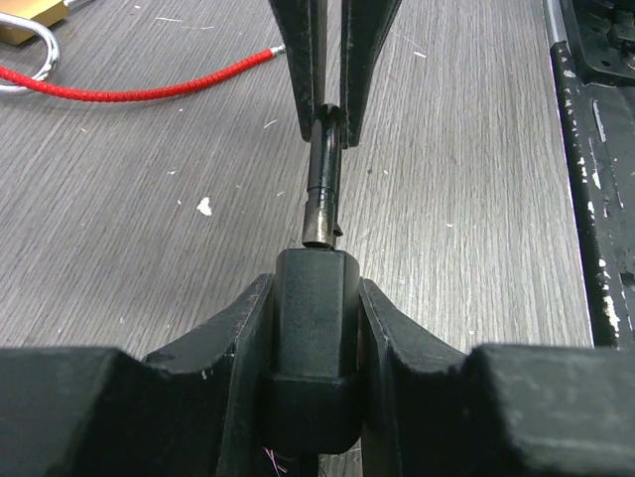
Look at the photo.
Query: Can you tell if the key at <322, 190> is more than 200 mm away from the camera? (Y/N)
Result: N
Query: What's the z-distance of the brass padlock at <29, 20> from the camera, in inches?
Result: Approximately 8.3 in
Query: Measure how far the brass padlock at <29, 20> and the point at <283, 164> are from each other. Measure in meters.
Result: Approximately 0.160 m
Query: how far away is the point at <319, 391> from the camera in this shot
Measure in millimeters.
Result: Approximately 89 mm
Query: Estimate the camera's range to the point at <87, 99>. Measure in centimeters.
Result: Approximately 20.5 cm
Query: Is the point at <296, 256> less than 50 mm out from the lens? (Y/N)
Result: N
